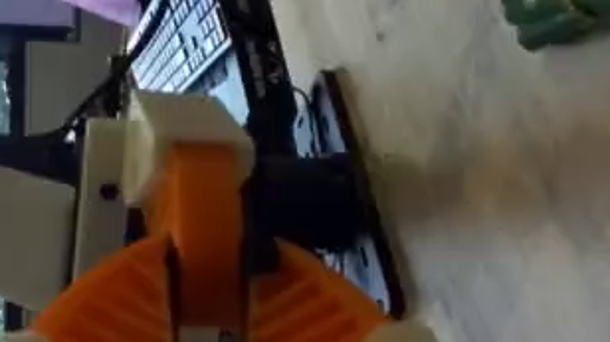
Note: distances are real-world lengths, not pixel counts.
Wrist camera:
* **Euclidean distance point x=272, y=113 to point x=432, y=135:** 28.4 cm.
* **Euclidean distance point x=599, y=145 to point x=321, y=89:** 27.0 cm.
* **Euclidean distance point x=66, y=76 to point x=603, y=133:** 251.0 cm.
